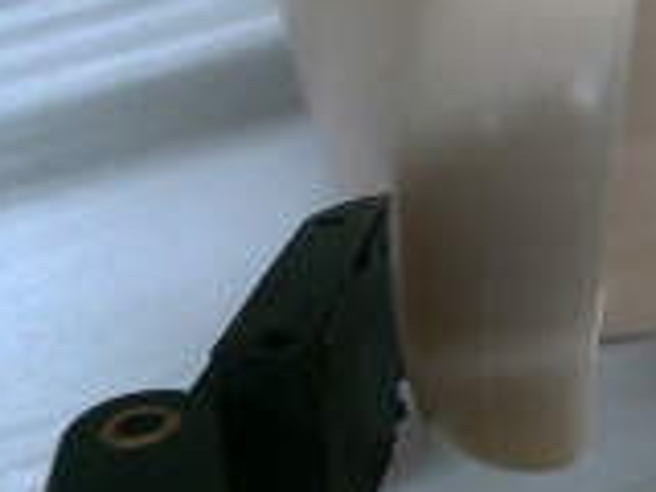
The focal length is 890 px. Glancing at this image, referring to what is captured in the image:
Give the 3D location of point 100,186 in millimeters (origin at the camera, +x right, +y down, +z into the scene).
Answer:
(-34, -10, 151)

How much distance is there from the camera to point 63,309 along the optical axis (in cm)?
14.1

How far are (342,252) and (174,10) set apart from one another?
0.324ft

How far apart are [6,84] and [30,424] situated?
0.06m

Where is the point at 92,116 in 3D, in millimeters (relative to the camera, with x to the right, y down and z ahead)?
(-38, -22, 159)

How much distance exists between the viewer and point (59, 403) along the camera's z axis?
0.437ft

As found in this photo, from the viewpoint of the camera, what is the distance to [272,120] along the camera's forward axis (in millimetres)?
151

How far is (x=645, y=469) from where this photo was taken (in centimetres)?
11.2

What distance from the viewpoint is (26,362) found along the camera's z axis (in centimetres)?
13.8

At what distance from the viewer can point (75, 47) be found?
0.17m

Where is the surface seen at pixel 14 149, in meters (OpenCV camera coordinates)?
(-0.049, -0.016, 0.158)

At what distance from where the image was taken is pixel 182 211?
5.72 inches

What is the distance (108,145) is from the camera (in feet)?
0.51

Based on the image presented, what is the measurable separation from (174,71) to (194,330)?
0.163 feet

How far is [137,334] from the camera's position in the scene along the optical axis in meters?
0.14
